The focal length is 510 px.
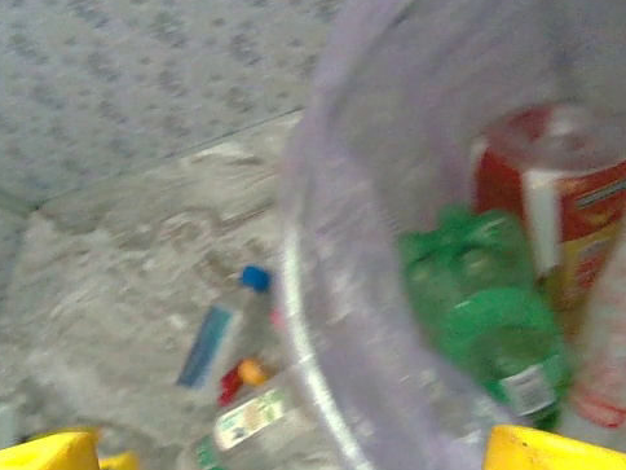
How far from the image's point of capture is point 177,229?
2.233 ft

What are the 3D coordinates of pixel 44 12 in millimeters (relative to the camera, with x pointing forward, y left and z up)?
(552, 297, 246)

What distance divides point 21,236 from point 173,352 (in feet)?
1.722

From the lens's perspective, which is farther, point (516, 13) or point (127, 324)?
point (127, 324)

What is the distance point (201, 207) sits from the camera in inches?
26.52

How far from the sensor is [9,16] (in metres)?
0.559

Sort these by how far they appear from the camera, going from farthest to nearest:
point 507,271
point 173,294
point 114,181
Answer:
point 114,181, point 173,294, point 507,271

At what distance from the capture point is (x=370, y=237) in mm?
185

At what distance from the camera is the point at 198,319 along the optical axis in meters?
0.594

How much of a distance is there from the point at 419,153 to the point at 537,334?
0.102 metres

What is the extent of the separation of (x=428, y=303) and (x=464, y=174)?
75mm

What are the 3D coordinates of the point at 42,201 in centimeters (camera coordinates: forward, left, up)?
(93.1, 51.3, 6.4)

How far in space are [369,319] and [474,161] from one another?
118 mm

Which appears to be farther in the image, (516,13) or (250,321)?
(250,321)

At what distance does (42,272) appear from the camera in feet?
2.693

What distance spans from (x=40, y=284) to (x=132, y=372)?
31.1cm

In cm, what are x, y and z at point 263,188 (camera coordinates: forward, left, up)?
(62.8, 6.2, 5.7)

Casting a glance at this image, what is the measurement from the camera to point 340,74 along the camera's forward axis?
0.194m

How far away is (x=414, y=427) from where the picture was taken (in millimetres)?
171

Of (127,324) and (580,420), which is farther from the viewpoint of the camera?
(127,324)

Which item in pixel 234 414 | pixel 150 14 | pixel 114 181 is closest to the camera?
pixel 234 414

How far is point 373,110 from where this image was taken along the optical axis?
0.211 metres

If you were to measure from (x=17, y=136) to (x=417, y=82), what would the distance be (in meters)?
0.738
